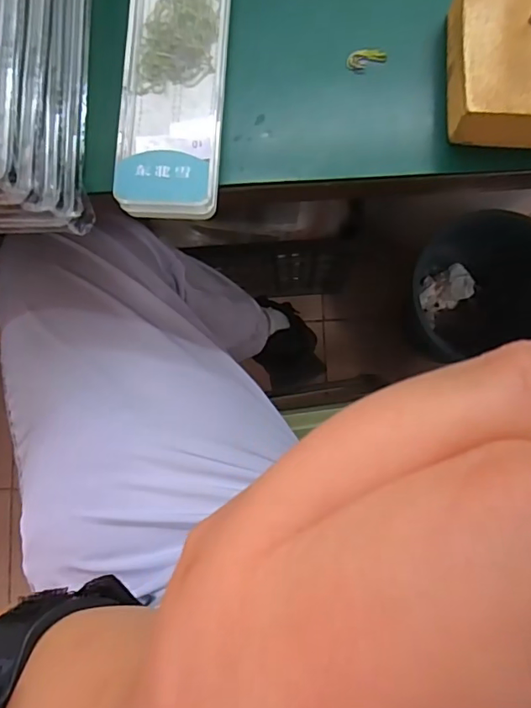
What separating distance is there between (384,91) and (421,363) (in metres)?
0.691

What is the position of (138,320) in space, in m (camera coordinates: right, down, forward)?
(-0.102, -0.027, 0.399)

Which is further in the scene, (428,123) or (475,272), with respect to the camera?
(475,272)

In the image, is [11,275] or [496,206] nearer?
[11,275]

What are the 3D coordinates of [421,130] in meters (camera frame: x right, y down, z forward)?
(0.091, -0.130, 0.291)

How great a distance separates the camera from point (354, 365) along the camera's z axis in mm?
977

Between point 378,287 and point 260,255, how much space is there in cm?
26.4

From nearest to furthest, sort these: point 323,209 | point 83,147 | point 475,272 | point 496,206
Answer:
point 83,147 < point 323,209 < point 496,206 < point 475,272

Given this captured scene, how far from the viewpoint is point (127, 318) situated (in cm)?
39.7

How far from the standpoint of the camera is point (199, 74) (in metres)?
0.300

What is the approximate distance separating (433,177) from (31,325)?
310 millimetres

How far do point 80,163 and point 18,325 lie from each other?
0.161 m

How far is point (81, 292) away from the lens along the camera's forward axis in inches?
15.69

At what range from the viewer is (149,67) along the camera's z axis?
0.299 m

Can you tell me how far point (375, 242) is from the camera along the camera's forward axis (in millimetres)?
929

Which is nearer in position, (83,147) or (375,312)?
(83,147)

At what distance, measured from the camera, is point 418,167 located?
28.8cm

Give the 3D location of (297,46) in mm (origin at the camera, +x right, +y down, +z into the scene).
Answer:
(20, -189, 307)

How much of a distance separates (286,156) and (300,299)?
2.201 feet

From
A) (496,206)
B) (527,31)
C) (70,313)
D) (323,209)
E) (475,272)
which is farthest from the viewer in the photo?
(475,272)

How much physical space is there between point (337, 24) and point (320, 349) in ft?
2.254

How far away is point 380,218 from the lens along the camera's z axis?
0.910m

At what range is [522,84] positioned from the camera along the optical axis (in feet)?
0.839
